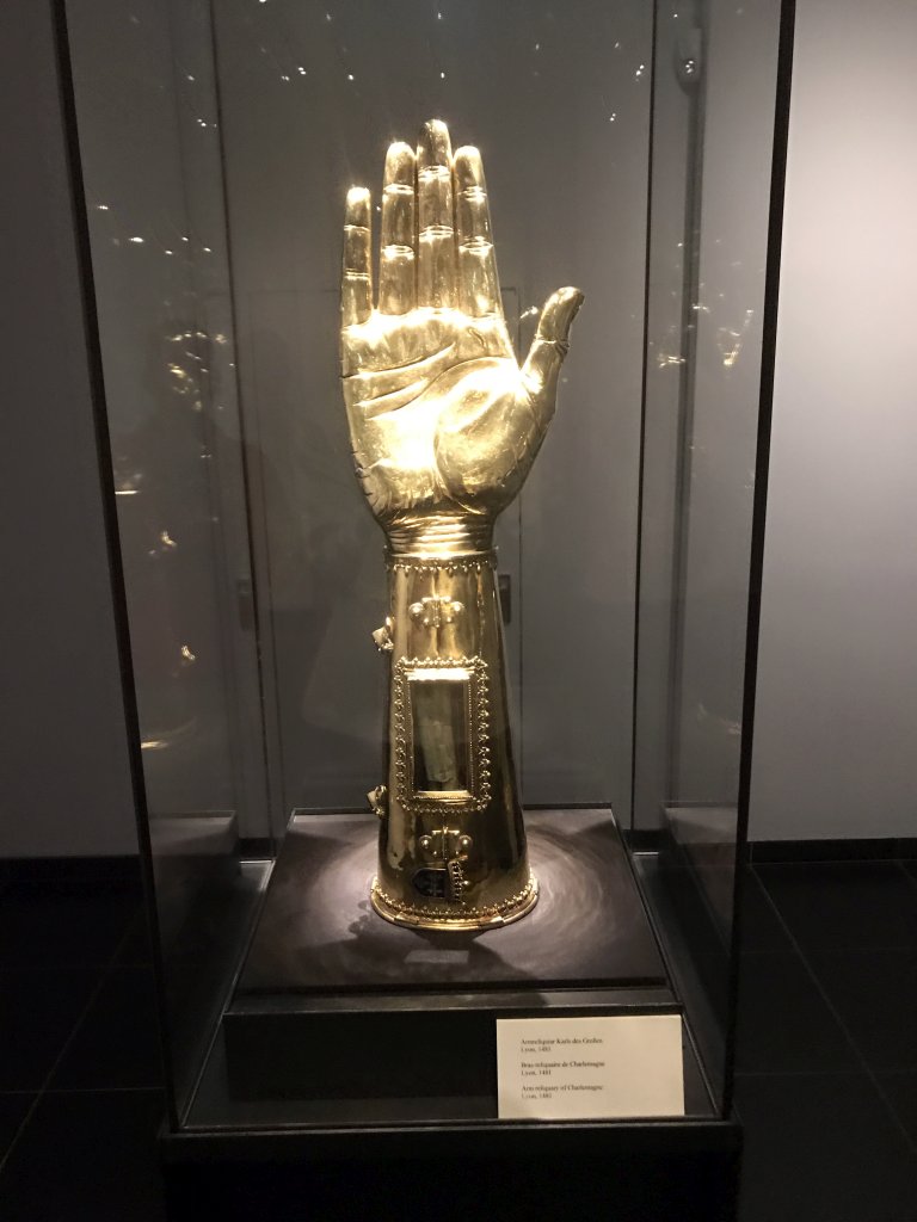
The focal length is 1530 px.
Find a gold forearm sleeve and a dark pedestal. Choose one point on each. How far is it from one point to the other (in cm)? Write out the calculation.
Gold forearm sleeve: pixel (449, 752), depth ≈ 160.6 cm
Dark pedestal: pixel (425, 982), depth ≈ 155.5 cm
Difference across the image ≈ 23.1 cm
Depth difference = 160.6 − 155.5 = 5.1 cm
Distance = √(difference across the image² + depth difference²) = √(23.1² + 5.1²) = 23.7 cm
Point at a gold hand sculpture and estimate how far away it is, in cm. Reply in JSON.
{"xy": [445, 523], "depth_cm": 159.0}
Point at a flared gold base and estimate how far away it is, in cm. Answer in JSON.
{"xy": [454, 911], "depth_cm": 164.2}
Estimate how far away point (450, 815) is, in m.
1.62
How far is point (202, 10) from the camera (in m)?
1.62
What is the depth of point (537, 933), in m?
1.63
